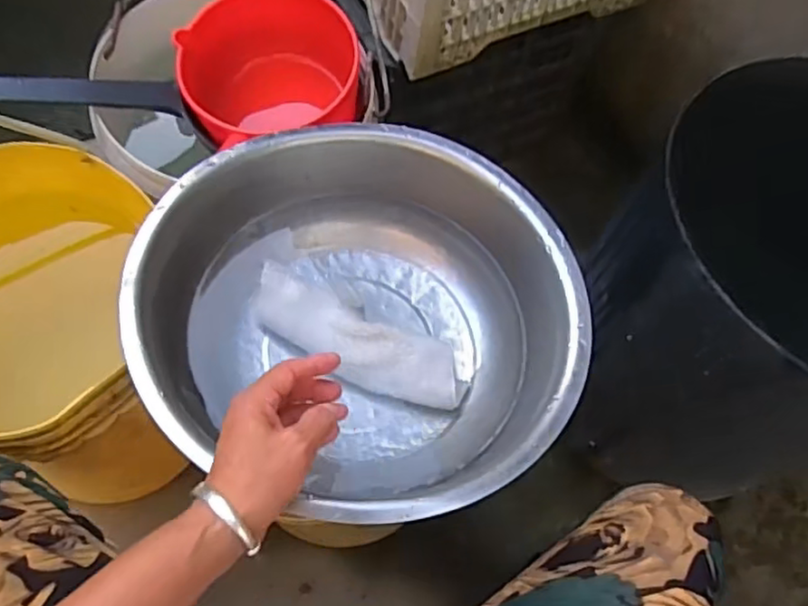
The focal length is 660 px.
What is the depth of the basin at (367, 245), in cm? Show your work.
Edges: (117, 324), (590, 324)
Physical size ≈ 40.7 cm
Apparent size = 590 - 117 = 473 px
Depth = focal length * physical size / apparent size = 660 * 40.7 / 473 = 56.8 cm
